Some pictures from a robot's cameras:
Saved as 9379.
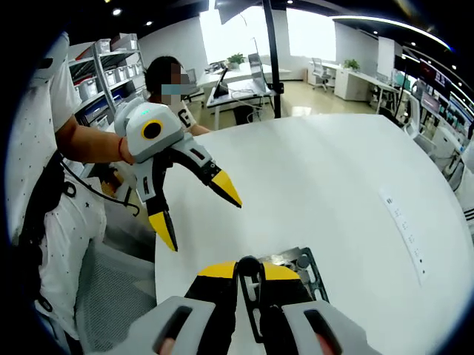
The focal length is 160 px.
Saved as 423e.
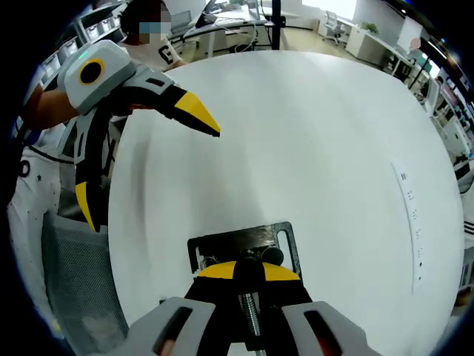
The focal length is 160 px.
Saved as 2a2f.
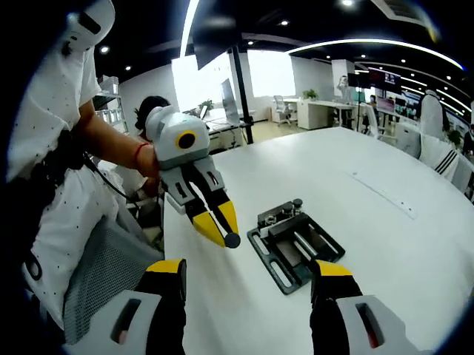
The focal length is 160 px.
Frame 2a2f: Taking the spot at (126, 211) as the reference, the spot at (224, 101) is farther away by 0.59 m.
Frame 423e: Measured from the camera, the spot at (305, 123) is 0.25 m away.
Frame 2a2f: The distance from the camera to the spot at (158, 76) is 3.17 m.
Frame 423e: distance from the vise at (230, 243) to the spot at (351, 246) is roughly 0.17 m
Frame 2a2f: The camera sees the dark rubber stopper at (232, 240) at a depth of 0.17 m.
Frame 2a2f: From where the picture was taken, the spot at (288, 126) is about 3.76 m away.
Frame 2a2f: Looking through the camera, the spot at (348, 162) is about 0.50 m away.
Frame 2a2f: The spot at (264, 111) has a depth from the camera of 4.52 m.
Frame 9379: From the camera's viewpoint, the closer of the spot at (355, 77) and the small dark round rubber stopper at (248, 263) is the small dark round rubber stopper at (248, 263).
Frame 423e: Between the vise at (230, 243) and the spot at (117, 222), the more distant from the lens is the spot at (117, 222).
